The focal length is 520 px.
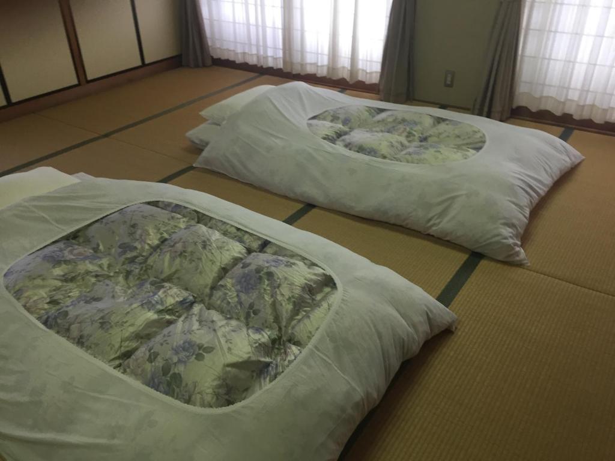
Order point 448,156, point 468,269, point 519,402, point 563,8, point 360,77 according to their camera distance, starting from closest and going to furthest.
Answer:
point 519,402 < point 468,269 < point 448,156 < point 563,8 < point 360,77

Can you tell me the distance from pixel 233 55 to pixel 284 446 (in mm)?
4261

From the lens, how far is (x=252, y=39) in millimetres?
4711

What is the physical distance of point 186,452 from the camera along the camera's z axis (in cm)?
122

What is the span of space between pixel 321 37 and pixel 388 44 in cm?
68

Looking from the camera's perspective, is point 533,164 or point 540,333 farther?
point 533,164

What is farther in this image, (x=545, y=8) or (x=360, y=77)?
(x=360, y=77)

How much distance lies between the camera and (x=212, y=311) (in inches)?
63.3

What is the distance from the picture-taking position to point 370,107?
10.5 ft

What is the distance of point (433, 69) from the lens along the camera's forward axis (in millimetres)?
3965

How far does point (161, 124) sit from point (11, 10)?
1369 mm

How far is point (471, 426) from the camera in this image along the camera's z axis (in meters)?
1.56

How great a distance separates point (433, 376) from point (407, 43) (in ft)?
9.38

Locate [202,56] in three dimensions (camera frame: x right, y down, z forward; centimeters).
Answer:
(-100, -167, 496)

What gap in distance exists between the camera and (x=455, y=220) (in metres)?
2.31

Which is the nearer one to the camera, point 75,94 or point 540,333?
point 540,333

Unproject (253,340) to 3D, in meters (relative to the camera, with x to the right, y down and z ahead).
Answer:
(-0.15, 0.31, 1.48)

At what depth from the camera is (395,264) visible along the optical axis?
223 cm

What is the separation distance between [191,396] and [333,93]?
2.48 m

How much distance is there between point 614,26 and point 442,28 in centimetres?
111

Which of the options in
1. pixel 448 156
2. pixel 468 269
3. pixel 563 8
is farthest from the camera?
pixel 563 8

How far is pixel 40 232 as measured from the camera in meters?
1.99

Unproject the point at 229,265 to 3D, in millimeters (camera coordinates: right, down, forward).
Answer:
(-269, 122, 1796)
